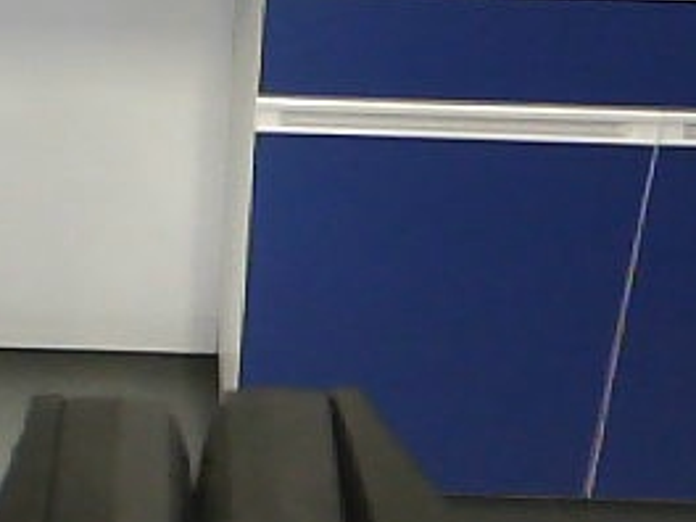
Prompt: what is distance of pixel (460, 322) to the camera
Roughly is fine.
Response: I'd estimate 1.4 meters.

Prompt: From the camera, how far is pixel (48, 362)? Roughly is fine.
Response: 1.8 meters from the camera.

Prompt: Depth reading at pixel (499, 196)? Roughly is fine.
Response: The camera is 1.3 meters from pixel (499, 196).

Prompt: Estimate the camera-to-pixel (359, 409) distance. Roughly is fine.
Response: Pixel (359, 409) sits about 0.1 meters away.

